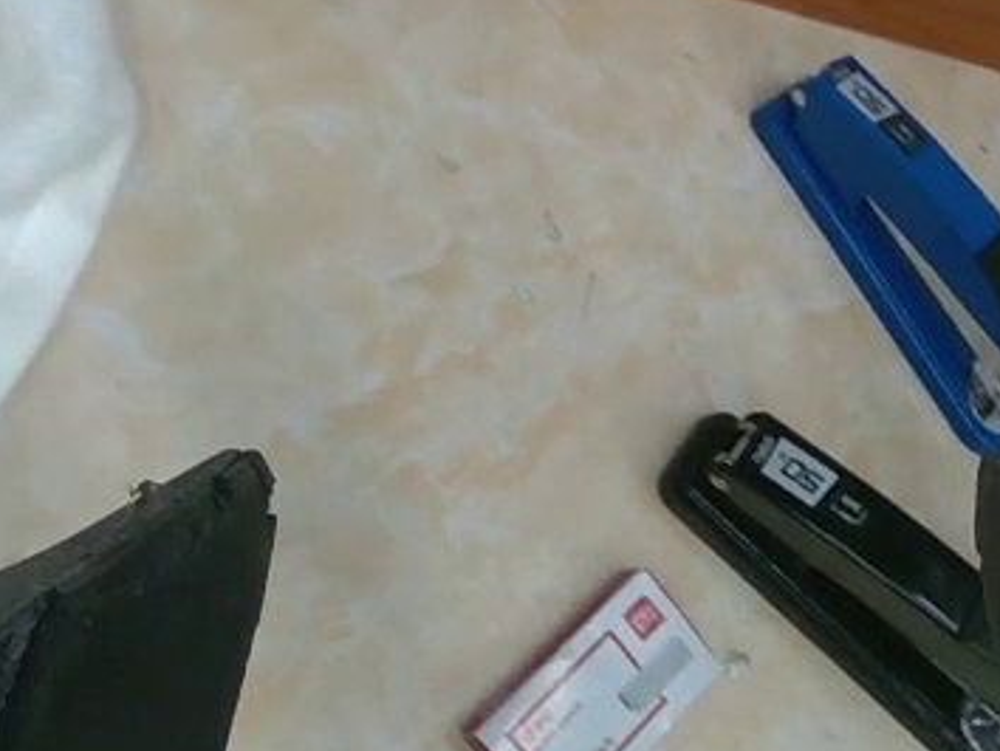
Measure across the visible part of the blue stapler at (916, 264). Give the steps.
Real span ~ 5.4 cm
Endpoints: (868, 297), (999, 209)
Span in the image = sqrt((999 - 868)**2 + (297 - 209)**2) = 158 px
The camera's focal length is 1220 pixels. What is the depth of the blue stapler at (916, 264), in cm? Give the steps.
Depth = focal length * real span / span in the image = 1220 * 5.4 / 158 = 41.7 cm
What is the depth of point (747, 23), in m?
0.45
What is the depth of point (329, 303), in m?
0.35
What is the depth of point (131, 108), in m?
0.33
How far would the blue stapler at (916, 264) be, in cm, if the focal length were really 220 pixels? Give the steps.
Depth = focal length * real span / span in the image = 220 * 5.4 / 158 = 7.5 cm
